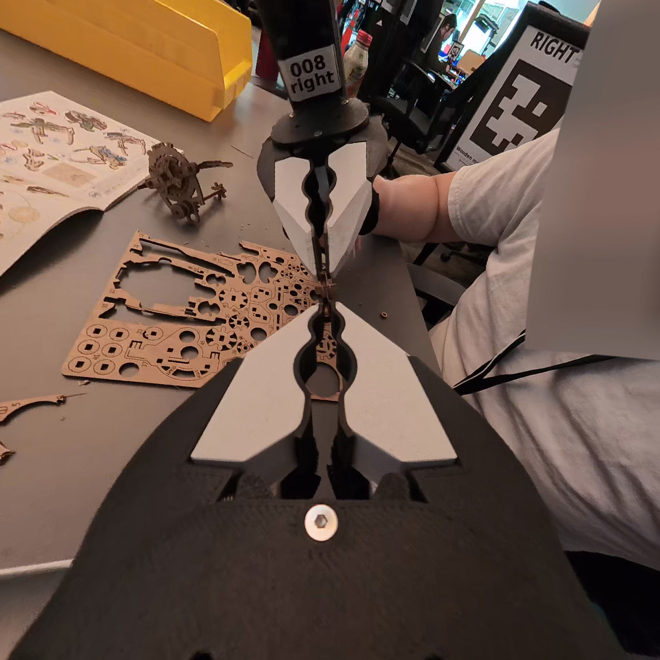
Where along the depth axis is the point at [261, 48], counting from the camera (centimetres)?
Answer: 72.0 cm.
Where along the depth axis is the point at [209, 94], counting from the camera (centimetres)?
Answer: 38.2 cm.
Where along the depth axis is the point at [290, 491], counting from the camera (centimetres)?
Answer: 17.2 cm.
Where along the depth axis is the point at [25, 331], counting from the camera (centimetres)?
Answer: 16.5 cm.
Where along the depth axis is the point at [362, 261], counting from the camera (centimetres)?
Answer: 36.0 cm.
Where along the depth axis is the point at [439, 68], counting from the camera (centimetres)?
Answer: 330.5 cm.
